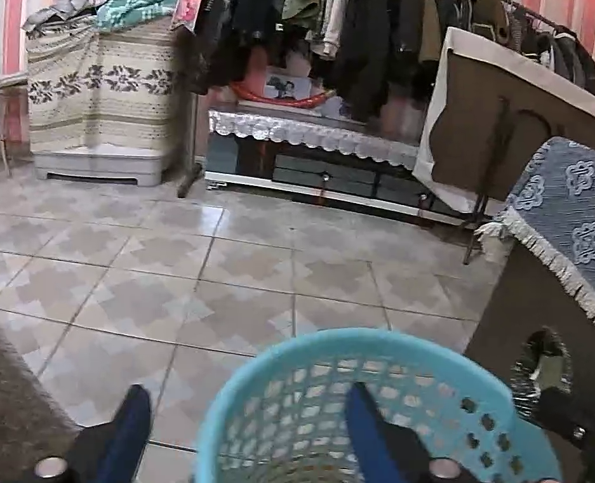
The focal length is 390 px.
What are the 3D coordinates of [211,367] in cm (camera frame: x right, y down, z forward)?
(-20.3, 29.9, 88.3)

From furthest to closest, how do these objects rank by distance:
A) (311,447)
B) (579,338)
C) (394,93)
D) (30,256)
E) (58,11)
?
(394,93) > (58,11) > (30,256) > (579,338) > (311,447)

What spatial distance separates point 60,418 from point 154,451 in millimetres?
557

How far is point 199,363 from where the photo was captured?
88.9 cm

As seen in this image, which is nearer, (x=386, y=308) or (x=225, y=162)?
(x=386, y=308)

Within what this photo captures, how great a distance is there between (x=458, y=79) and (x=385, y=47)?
1.105 ft

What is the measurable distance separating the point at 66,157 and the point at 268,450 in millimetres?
1912

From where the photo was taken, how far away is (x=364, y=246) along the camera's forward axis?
166.0 centimetres

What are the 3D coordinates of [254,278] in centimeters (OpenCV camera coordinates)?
(-14.1, 12.2, 127.3)

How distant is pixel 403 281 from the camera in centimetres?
146.2

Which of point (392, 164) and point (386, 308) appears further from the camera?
point (392, 164)

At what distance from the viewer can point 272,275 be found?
131.3 cm

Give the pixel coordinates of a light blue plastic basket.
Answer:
(374,374)

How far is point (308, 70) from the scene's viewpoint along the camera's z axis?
2.001 meters

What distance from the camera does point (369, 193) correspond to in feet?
6.495

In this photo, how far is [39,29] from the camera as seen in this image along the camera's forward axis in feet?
4.553

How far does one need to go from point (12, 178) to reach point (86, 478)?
2317 mm

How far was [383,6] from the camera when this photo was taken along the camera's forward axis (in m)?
1.474
